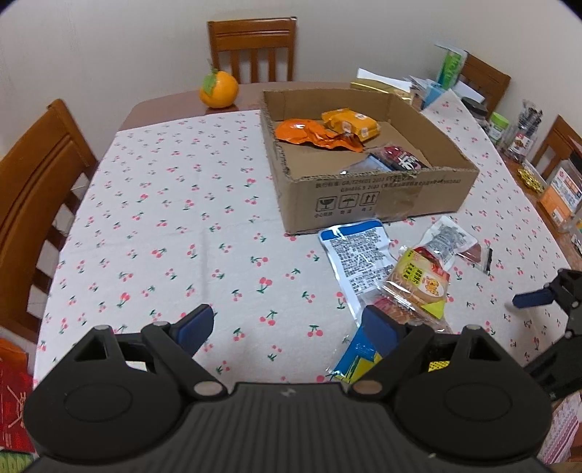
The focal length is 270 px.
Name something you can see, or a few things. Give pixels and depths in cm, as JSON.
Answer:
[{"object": "orange packet", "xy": [309, 133], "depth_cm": 37.1}, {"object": "cardboard box", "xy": [382, 197], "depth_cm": 26.9}, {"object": "yellow label", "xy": [416, 279], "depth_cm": 21.4}, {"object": "dark red packet", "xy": [400, 158], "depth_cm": 33.7}, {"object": "blue-white packet", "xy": [358, 251], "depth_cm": 27.0}, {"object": "yellow packet", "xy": [351, 124], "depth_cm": 37.9}]

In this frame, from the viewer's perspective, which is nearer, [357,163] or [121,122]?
[357,163]

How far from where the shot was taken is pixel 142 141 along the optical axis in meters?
0.416

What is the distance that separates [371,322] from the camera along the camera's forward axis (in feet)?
0.410

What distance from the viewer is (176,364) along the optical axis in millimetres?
69

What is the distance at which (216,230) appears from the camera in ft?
0.962

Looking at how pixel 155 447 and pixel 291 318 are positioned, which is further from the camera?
pixel 291 318

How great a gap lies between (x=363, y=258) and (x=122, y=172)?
0.373 metres

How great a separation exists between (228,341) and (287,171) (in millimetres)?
158

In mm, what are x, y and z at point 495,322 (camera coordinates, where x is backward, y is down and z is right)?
(-227, 87, 233)

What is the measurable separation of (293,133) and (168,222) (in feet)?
0.711

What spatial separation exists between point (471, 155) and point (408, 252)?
371mm

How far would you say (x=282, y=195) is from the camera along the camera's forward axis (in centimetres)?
27.0

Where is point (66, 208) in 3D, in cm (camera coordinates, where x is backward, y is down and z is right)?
(-38.4, -6.9, -42.0)

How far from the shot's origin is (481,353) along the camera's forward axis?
73 mm

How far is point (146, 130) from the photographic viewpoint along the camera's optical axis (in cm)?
44.0

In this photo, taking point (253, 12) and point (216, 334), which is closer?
point (216, 334)

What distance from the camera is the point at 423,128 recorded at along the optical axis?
14.30 inches
